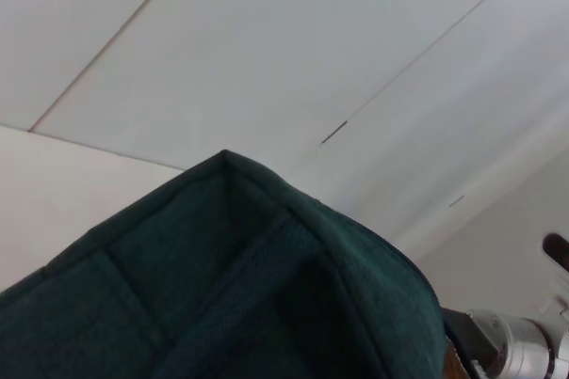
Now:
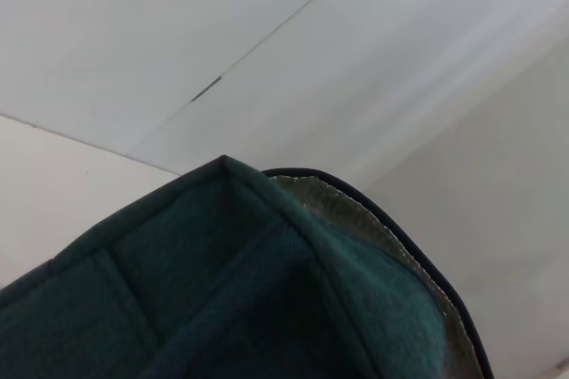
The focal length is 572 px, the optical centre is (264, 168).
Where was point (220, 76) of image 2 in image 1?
[346, 121]
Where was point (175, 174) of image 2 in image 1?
hidden
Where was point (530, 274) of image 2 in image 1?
out of view
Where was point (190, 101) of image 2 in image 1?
[321, 143]
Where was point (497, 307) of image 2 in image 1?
out of view
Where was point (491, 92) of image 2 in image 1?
out of view
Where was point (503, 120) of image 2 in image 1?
out of view
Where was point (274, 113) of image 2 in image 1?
[395, 145]
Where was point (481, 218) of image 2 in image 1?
out of view
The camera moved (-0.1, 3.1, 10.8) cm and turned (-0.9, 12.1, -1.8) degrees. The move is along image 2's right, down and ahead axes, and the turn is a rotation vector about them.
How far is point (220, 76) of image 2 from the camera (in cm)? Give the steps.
Same point in image 1: (346, 121)
Lens distortion: small
Without the rotation = (346, 121) rotated by (0.9, -12.1, 1.8) degrees = (226, 113)
Disparity in y = 113 - 76 = 37 px
Pixels from centre = 113 - 168 = -55 px
Depth = (focal length · move down - pixels from centre · move ahead) / disparity = (572 · 3.1 - (-55) · 10.8) / 37 = (1773.2 - (-594)) / 37 = 2367.2 / 37 = 64.0 cm
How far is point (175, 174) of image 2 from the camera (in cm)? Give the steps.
Same point in image 1: hidden, so can't triangulate
Estimated depth ≈ 79.5 cm
